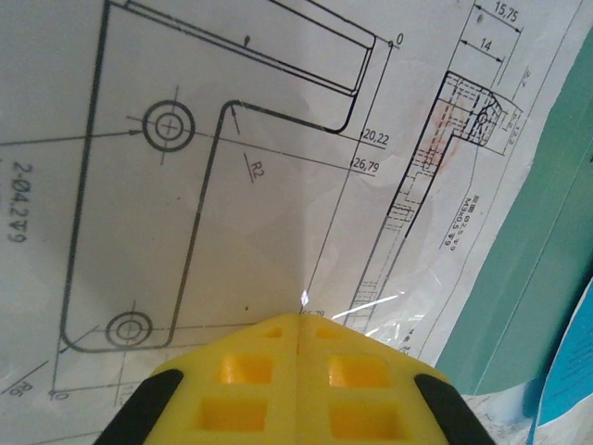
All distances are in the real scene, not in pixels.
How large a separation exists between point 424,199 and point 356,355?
49 millimetres

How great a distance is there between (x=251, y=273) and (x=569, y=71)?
0.362 ft

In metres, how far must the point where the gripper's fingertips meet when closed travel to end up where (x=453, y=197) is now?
0.059

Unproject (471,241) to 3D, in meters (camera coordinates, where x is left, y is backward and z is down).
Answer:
(-0.057, -0.117, 0.007)

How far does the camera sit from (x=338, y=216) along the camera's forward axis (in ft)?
0.291

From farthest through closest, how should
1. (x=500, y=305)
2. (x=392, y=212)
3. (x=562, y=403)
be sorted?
(x=562, y=403) → (x=500, y=305) → (x=392, y=212)

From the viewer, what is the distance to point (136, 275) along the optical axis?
7.2 centimetres

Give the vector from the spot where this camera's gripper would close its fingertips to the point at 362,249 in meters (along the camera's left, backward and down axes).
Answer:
(-0.017, -0.001, -0.022)

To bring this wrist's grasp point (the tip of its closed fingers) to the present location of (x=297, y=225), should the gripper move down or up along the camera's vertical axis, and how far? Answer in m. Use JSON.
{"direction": "up", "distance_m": 0.029}

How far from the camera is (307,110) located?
7.5cm

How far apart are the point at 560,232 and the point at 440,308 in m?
0.065

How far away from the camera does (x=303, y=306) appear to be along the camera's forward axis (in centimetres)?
9.5

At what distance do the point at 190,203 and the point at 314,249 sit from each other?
0.033m

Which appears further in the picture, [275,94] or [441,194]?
[441,194]

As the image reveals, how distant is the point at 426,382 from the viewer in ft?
0.198

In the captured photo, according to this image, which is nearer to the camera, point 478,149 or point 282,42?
point 282,42

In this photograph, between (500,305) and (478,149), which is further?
(500,305)

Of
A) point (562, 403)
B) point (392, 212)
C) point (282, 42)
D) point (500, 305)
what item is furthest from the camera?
point (562, 403)

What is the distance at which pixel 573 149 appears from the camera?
12.5cm

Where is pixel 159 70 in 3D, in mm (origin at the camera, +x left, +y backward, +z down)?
(23, -61, -25)

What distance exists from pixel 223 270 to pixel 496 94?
0.085 meters

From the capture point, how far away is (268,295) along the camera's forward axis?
8.9 cm

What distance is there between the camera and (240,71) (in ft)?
0.217

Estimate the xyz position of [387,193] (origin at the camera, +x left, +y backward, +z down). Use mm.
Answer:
(-24, -93, -7)

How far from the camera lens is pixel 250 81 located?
0.068 m

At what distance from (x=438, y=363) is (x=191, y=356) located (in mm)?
106

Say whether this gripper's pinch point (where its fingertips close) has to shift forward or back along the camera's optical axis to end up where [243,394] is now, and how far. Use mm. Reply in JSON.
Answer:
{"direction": "back", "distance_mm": 37}
